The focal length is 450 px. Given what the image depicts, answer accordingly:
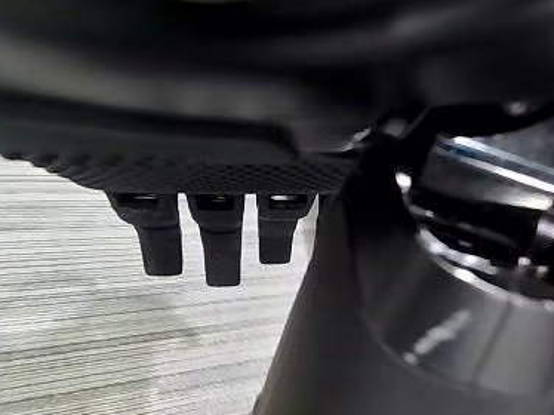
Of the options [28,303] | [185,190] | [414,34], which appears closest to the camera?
[414,34]

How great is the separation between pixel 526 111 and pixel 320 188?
0.04 m

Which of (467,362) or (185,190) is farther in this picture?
(185,190)

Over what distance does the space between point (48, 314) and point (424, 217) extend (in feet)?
1.89

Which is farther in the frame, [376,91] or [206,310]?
[206,310]

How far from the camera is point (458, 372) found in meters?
0.07

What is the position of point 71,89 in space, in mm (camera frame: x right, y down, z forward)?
(-28, -16, 63)

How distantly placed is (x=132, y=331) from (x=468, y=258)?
0.56 meters

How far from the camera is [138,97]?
0.07m

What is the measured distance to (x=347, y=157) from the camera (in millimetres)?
80

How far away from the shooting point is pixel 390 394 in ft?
0.24

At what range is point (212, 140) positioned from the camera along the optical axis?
0.236ft

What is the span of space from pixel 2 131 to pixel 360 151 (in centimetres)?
5.7

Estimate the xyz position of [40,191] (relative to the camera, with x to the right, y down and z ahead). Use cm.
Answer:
(-30.3, -1.9, 59.1)

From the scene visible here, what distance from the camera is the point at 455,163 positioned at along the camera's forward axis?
7.0cm

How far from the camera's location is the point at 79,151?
0.08 metres

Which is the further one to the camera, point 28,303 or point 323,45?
point 28,303

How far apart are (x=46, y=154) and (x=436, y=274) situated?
6.8 centimetres

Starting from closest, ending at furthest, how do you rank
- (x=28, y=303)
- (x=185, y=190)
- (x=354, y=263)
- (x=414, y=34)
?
(x=414, y=34), (x=354, y=263), (x=185, y=190), (x=28, y=303)

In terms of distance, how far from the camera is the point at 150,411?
0.54m

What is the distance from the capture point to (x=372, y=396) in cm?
7.6

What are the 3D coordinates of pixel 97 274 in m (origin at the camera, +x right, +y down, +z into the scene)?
(-0.229, 0.087, 0.574)
